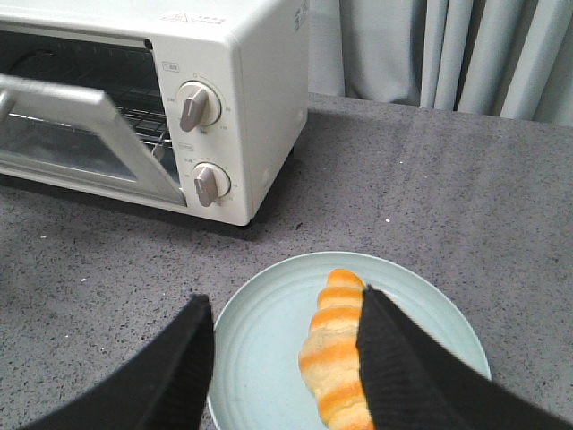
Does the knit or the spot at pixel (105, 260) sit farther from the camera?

no knit visible

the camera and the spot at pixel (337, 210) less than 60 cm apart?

yes

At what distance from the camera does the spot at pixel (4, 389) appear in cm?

32.3 cm

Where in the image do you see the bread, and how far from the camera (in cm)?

(335, 354), 29.9 cm

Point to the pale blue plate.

(259, 340)

